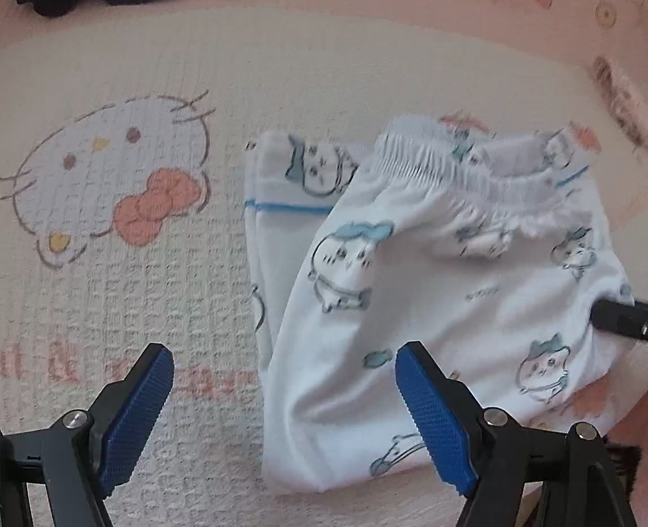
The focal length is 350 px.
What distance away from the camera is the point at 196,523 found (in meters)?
0.12

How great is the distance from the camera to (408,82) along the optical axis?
22.7 centimetres

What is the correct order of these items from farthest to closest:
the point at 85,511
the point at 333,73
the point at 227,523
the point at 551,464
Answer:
the point at 333,73 > the point at 227,523 > the point at 551,464 > the point at 85,511

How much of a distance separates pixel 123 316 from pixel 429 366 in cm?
13.0

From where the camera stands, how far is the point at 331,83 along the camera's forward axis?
21.0cm

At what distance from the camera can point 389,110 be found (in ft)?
0.69

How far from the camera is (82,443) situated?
5.7cm

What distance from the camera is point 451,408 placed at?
3.13 inches

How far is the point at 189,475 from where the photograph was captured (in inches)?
4.83

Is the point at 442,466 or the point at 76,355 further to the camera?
the point at 76,355

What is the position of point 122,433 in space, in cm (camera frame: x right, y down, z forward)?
(-4.8, 4.2, 6.6)

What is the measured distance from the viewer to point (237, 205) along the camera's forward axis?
0.17 meters

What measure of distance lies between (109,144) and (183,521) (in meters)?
0.20

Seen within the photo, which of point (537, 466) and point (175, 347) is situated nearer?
point (537, 466)

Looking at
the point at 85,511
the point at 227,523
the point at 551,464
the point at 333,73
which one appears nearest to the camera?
the point at 85,511

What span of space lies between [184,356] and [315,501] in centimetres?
8.9

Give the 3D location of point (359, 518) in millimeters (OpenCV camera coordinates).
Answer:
(20, 118, 130)

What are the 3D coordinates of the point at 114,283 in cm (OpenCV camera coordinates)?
(-9.9, 1.0, 14.4)

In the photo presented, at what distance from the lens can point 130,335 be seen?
138 mm

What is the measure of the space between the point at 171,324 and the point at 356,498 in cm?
11.8

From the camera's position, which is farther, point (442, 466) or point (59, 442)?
point (442, 466)

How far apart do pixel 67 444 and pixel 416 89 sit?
26.9cm

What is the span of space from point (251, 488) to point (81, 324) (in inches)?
4.29
